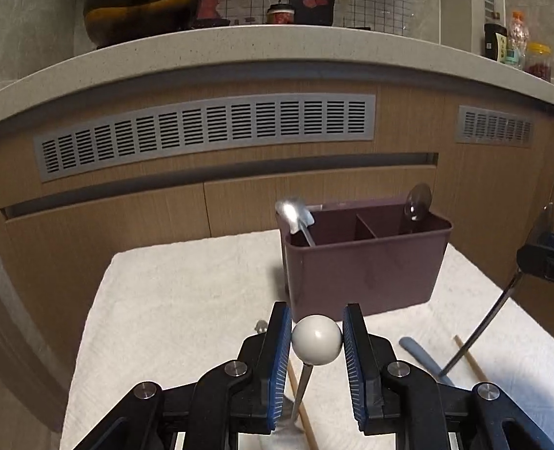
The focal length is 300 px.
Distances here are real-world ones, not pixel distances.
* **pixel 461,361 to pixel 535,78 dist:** 64.9 cm
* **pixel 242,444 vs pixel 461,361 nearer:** pixel 242,444
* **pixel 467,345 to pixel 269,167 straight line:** 38.9 cm
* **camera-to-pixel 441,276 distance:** 36.8 cm
